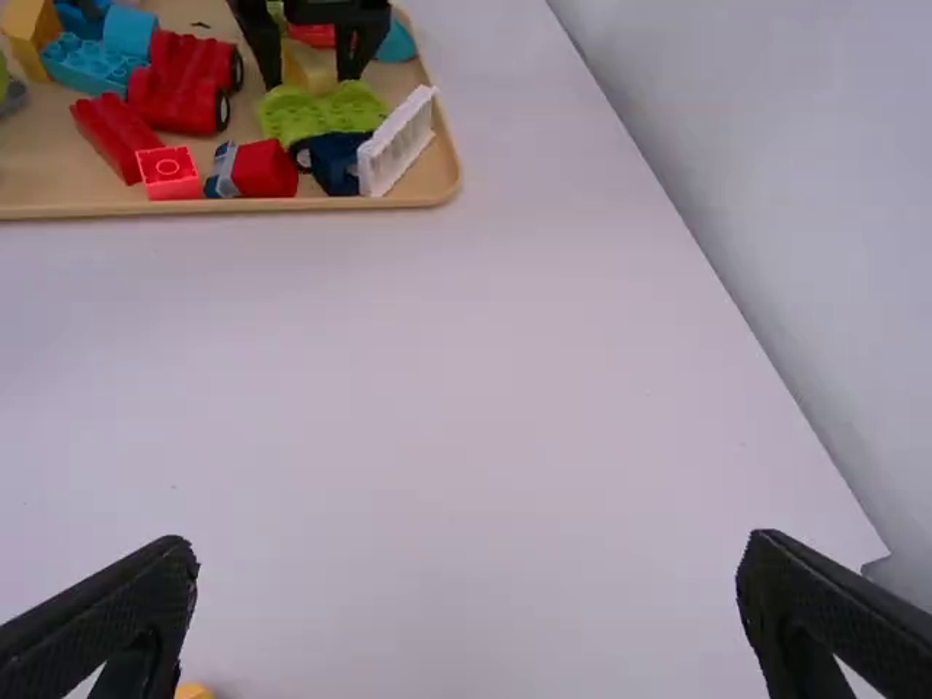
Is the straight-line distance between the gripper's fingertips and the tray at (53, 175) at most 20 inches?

yes

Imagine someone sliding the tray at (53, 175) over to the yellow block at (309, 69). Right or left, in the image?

right

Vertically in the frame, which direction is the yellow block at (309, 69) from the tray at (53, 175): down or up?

up

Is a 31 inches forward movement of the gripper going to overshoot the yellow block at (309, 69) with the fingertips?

yes

